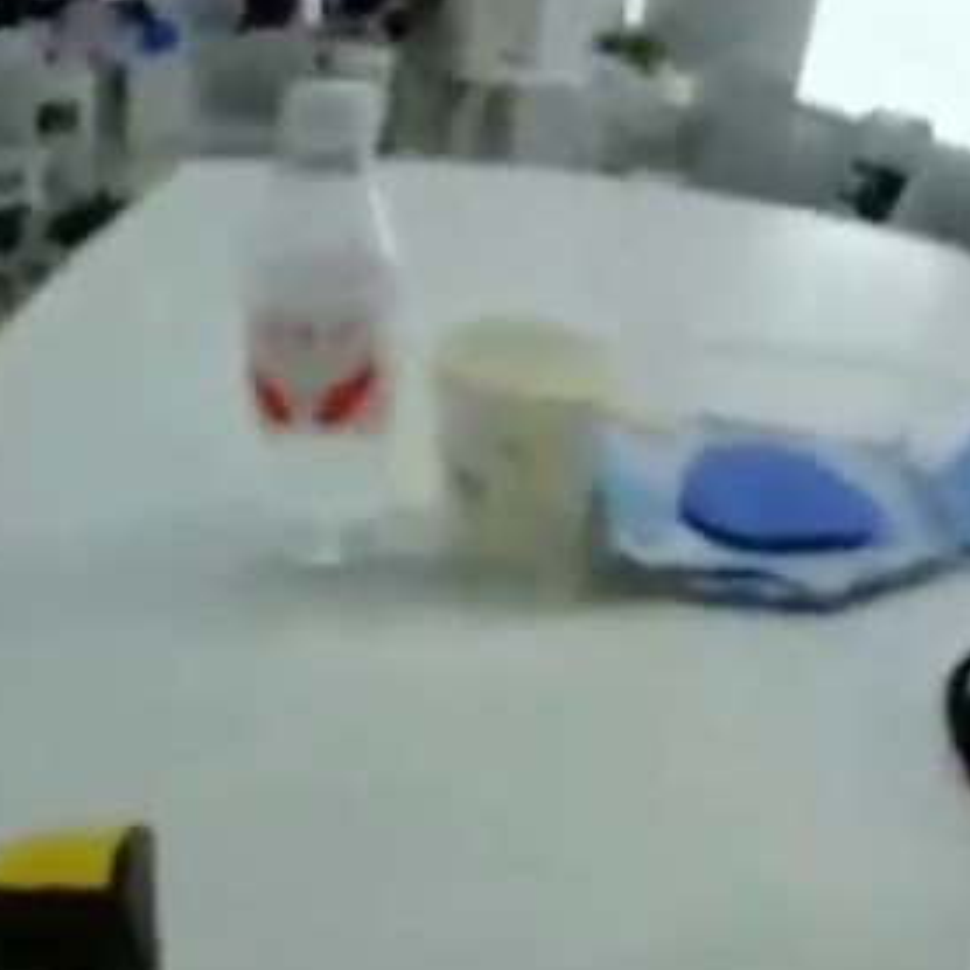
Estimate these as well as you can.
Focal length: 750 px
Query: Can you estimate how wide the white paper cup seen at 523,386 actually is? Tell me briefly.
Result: Just about 0.052 m.
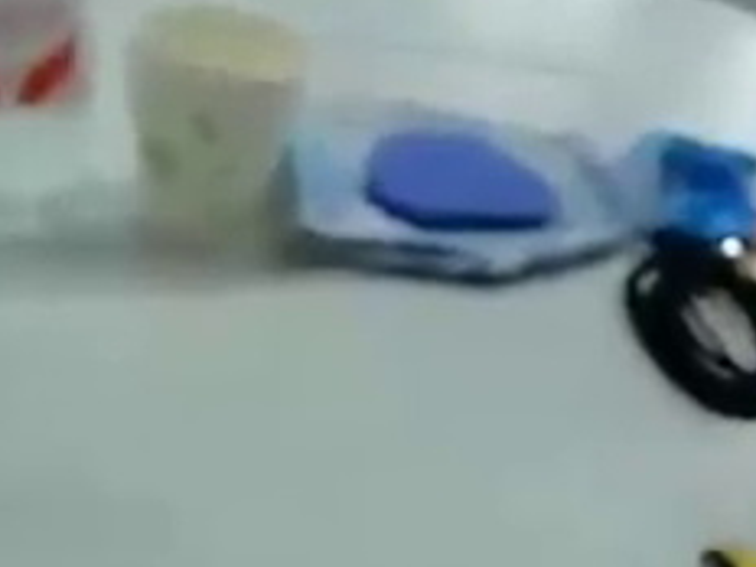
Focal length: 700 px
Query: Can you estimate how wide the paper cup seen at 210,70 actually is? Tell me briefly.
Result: Just about 0.060 m.
